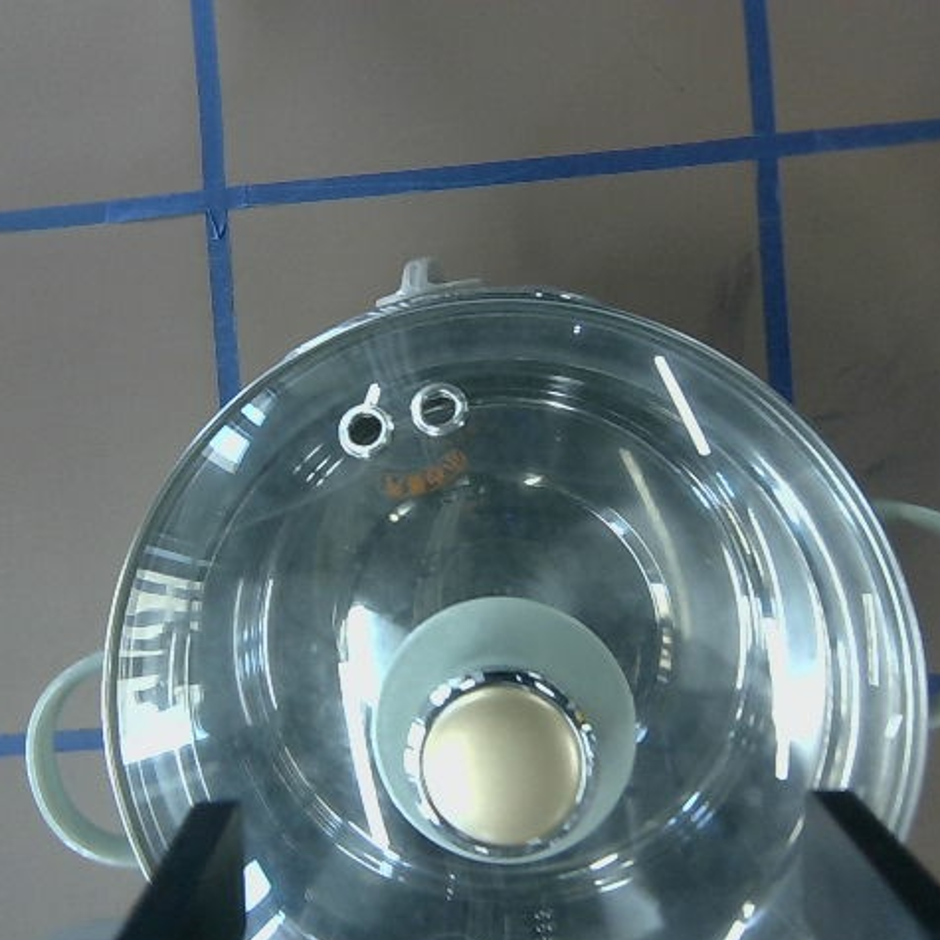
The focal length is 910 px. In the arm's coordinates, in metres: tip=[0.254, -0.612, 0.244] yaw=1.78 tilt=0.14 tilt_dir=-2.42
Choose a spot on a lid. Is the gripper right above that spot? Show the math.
Lid: at (471, 681)
Spot straight below the gripper: (516, 736)
Error right in the picture ≈ -0.011 m
Error up in the picture ≈ 0.012 m
Picture right, in the arm's axes = (cos(yaw), sin(yaw)) = (cos(1.78), sin(1.78)) = (-0.208, 0.978)
Picture up, in the arm's axes = (-sin(yaw), cos(yaw)) = (-0.978, -0.208)
Move = error right × picture right + error up × picture up = -0.011 × (-0.208, 0.978) + 0.012 × (-0.978, -0.208) = (-0.009, -0.013) m
New position = tip + move = (0.254, -0.612) + (-0.009, -0.013) = (0.245, -0.625) m
Length of the move = √((-0.009)² + (-0.013)²) = 0.016 m
Lined up (within 0.02 m)? 0.016 < 0.02, so yes
